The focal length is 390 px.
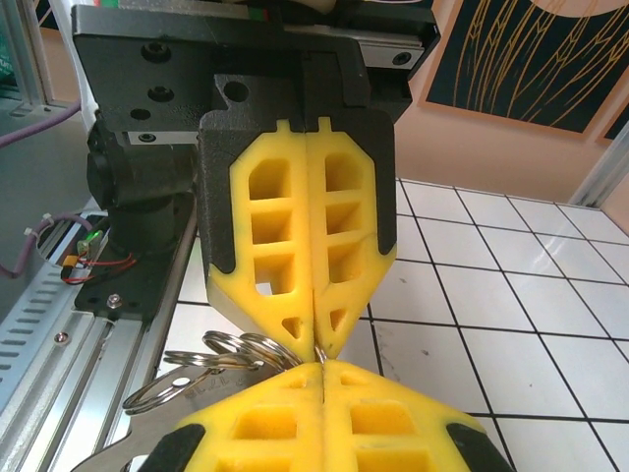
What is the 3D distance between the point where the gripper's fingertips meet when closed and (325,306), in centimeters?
1.9

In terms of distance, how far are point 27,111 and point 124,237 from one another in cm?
37.8

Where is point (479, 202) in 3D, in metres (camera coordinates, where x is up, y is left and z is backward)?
(0.064, -0.277, -0.651)

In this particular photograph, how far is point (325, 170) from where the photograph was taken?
0.11 metres

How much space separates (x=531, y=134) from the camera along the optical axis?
2.279 feet

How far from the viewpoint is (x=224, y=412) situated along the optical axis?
68 millimetres

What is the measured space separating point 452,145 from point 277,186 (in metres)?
0.67

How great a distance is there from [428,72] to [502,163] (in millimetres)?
238

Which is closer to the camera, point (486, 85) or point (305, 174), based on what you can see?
point (305, 174)

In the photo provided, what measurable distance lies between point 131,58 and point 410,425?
99mm

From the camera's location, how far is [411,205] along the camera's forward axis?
59.9cm

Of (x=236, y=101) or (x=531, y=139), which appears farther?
(x=531, y=139)

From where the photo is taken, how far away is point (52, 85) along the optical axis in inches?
24.04

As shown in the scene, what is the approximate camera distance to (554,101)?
660 millimetres

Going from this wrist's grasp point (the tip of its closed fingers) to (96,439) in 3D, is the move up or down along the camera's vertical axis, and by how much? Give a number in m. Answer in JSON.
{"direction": "down", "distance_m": 0.108}

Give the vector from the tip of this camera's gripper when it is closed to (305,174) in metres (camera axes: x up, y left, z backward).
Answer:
(0.051, 0.004, -0.006)

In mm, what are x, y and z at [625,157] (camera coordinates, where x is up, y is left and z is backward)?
(152, -574, -709)

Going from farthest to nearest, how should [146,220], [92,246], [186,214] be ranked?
[186,214], [92,246], [146,220]

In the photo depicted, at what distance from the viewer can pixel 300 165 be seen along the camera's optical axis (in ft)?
0.32

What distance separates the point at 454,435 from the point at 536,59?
0.72 meters

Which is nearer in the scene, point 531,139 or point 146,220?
point 146,220

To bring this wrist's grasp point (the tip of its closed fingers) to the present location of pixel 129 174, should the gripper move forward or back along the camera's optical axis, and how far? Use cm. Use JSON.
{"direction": "forward", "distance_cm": 22.6}

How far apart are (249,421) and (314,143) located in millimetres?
66

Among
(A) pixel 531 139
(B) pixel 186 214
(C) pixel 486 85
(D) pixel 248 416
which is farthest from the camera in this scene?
(A) pixel 531 139

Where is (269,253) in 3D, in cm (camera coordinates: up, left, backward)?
(-0.3, 1.1, -9.6)

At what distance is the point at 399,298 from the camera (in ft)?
1.45

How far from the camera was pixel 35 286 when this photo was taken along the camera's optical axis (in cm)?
35.9
